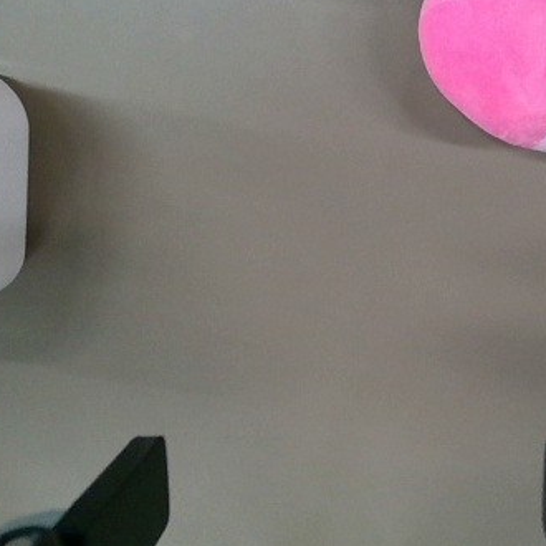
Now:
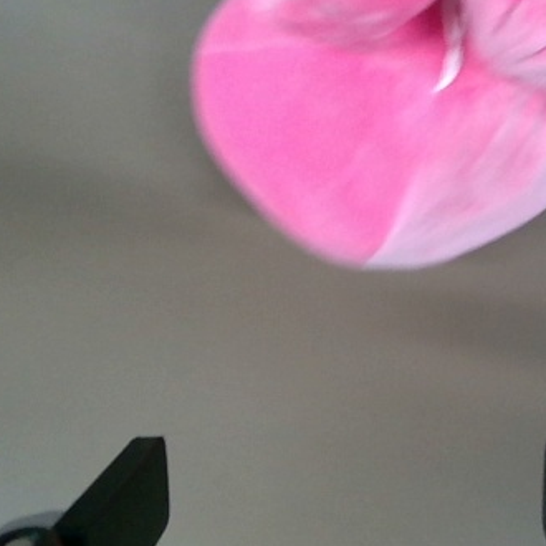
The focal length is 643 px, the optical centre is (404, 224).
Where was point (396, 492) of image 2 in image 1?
[539, 362]
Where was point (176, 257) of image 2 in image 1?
[376, 174]
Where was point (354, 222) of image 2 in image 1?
out of view
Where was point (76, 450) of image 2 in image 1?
[294, 335]
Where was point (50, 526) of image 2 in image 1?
on the gripper
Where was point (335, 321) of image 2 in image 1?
[492, 220]
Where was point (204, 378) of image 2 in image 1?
[393, 270]
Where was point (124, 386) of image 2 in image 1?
[333, 279]
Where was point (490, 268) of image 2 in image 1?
out of view
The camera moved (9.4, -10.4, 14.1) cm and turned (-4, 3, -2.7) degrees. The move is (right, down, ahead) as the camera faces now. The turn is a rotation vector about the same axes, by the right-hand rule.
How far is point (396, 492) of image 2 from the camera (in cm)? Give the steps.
In image 1: (539, 362)
Lens distortion: small
Corrected for the turn = (539, 362) rotated by (4, -3, 2.7) degrees = (497, 320)
Parallax in y = 320 − 492 = -172 px
Pixels from centre = 320 − 224 = 96 px
Depth = (focal length × move down − pixels from centre × move ahead) / parallax = (643 × (-10.4) − 96 × 14.1) / (-172) = (-6687.2 − 1353.6) / (-172) = -8040.8 / (-172) = 46.7 cm
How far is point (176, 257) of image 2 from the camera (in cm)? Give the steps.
In image 1: (376, 174)
Lens distortion: small
Corrected for the turn = (376, 174) rotated by (4, -3, 2.7) degrees = (345, 126)
Parallax in x = 345 − 176 = 169 px
Pixels from centre = 345 − 404 = -59 px
Depth = (focal length × move right − pixels from centre × move ahead) / parallax = (643 × 9.4 − (-59) × 14.1) / 169 = (6044.2 − (-831.9)) / 169 = 6876.1 / 169 = 40.7 cm
